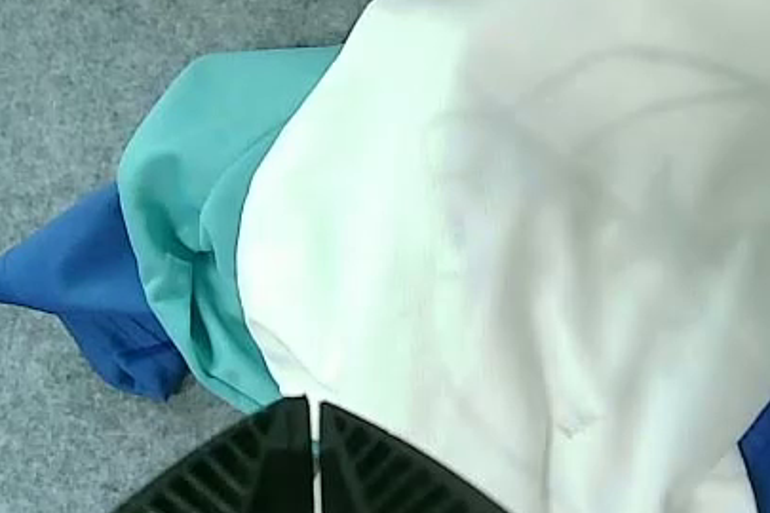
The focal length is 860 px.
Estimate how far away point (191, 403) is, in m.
0.343
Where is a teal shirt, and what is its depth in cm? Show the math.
Pixel: (187, 166)
Endpoints: (185, 358), (238, 53)
Span in pixels = sqrt((238 - 185)^2 + (358 - 53)^2) = 310 px
Physical span ≈ 11.0 cm
Distance from the camera = focal length * physical span / span in pixels = 860 * 11.0 / 310 = 30.5 cm
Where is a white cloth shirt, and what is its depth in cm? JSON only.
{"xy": [597, 170], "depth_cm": 23.4}
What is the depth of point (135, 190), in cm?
28.4
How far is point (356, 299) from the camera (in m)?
0.241
